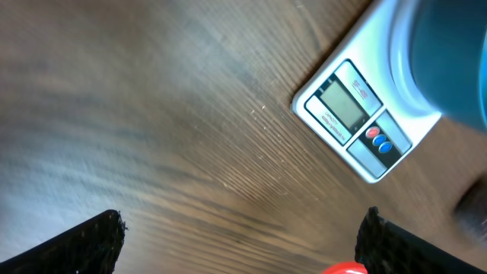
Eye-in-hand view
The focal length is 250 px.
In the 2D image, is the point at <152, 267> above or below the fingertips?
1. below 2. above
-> 1.
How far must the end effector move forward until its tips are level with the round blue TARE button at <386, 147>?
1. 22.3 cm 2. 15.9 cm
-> 2.
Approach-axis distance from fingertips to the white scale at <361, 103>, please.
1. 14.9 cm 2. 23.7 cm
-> 1.
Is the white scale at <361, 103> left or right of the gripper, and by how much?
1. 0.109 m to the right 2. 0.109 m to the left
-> 1.
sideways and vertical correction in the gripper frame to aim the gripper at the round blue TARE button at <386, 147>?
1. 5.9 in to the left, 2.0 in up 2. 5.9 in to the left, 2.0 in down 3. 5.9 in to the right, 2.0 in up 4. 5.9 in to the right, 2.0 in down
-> 4.
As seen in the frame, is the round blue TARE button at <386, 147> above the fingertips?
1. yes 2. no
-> 1.
